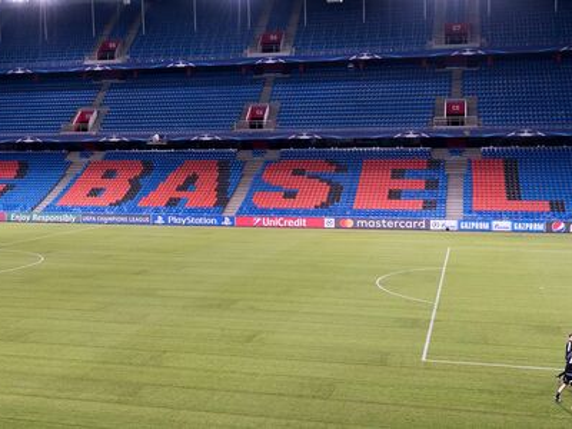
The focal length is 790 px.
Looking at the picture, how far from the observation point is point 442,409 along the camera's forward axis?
13.1 m

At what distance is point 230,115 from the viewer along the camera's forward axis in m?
58.5

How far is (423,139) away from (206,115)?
15.9 m

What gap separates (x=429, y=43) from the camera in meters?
58.6

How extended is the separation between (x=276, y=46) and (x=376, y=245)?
2745 cm

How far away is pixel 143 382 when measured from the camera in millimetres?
14391

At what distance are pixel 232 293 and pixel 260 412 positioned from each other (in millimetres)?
11085

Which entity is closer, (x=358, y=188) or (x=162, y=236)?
(x=162, y=236)

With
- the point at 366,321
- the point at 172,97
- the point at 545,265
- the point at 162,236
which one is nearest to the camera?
the point at 366,321

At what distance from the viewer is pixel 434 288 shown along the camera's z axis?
83.0 ft

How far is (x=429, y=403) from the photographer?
13.4 m

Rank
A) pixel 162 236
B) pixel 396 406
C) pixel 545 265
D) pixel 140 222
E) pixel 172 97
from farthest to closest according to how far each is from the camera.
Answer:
pixel 172 97, pixel 140 222, pixel 162 236, pixel 545 265, pixel 396 406

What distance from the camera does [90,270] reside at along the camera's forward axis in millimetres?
28367

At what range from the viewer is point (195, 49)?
61931mm

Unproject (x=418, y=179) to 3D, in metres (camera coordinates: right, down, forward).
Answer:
(8.67, -2.31, 53.03)

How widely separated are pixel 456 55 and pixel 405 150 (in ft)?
24.4

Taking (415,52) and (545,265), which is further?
(415,52)

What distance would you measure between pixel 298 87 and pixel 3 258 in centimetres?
3335

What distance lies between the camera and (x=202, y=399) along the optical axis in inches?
530

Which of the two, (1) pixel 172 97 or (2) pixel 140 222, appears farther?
(1) pixel 172 97

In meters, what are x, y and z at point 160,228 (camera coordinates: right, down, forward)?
(-7.67, 0.83, 48.14)

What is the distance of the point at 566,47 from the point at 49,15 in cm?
4179

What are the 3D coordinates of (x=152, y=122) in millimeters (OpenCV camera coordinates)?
(-9987, -6888, 58660)
